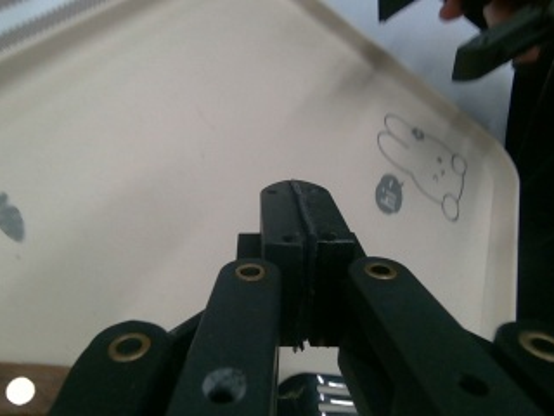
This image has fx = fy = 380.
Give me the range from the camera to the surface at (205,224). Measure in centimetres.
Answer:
about 16.3 centimetres
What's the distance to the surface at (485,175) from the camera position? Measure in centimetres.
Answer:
about 28.7 centimetres
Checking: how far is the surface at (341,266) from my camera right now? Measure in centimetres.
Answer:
about 8.1 centimetres
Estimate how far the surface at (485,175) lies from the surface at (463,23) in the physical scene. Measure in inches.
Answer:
about 8.7 inches
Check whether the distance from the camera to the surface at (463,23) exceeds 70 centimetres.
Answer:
no
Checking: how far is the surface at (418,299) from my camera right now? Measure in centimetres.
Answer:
about 6.7 centimetres
